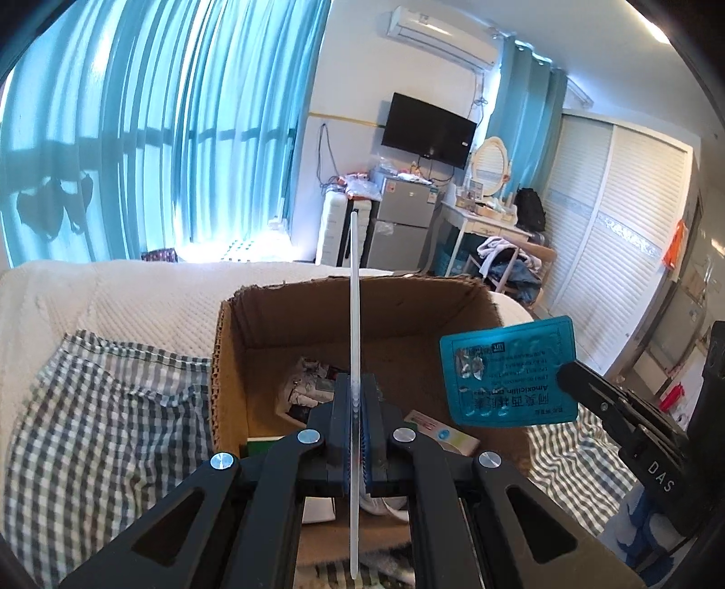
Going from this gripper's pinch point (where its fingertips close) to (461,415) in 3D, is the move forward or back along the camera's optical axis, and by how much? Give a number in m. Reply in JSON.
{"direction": "forward", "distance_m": 0.055}

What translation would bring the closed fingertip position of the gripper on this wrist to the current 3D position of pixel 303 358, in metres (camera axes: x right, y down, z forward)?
(-0.062, 0.026, 0.217)

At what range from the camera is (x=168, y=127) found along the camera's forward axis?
1247mm

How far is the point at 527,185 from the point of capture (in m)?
2.059

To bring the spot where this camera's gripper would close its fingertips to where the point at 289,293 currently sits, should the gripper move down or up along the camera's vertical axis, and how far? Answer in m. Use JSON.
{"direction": "up", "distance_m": 0.050}

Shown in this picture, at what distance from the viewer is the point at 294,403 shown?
29.3cm

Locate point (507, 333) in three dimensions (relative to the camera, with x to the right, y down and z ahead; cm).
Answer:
(10.0, 1.5, 16.0)

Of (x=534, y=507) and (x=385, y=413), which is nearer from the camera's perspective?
(x=534, y=507)

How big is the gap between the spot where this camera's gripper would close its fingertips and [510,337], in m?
0.107

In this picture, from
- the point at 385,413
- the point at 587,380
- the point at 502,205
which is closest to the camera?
the point at 385,413

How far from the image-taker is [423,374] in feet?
1.212

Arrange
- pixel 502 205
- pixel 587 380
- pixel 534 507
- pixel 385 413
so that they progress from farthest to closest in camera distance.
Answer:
pixel 502 205, pixel 587 380, pixel 385 413, pixel 534 507

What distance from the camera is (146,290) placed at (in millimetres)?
398

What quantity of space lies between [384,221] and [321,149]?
0.717m

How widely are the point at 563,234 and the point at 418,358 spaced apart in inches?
99.26

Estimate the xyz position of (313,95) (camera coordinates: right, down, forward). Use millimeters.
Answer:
(-270, -1495, 1500)

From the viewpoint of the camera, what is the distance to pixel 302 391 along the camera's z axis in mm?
297

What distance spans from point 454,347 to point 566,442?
0.388m

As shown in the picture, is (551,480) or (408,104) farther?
(408,104)

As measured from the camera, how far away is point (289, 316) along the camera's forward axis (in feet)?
0.922

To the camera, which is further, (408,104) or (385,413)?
(408,104)

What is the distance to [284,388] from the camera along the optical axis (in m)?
0.300

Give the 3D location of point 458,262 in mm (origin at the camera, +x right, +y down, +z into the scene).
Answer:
(790, -358, 1953)

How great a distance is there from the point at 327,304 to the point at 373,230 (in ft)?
5.198

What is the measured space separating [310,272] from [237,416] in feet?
1.201

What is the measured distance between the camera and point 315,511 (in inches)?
8.13

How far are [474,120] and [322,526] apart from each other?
252.3 centimetres
